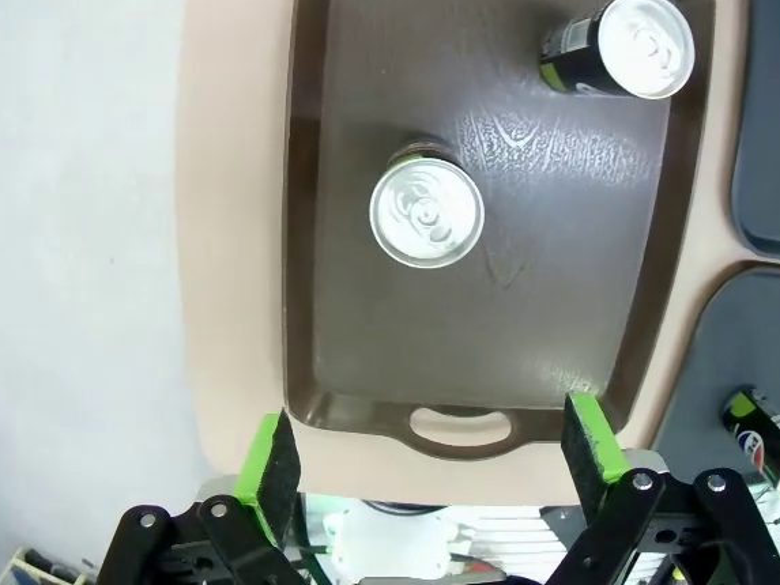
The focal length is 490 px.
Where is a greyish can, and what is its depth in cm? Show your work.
Position in the image: (425, 211)
Edges: (369, 212), (483, 212)
Span in the image = 483 - 369 = 114 px
Physical span ≈ 5.3 cm
Depth = focal length · physical span / span in the image = 490 · 5.3 / 114 = 22.8 cm
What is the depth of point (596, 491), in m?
0.100
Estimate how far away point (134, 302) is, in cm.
106.9
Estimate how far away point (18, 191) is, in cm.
97.8
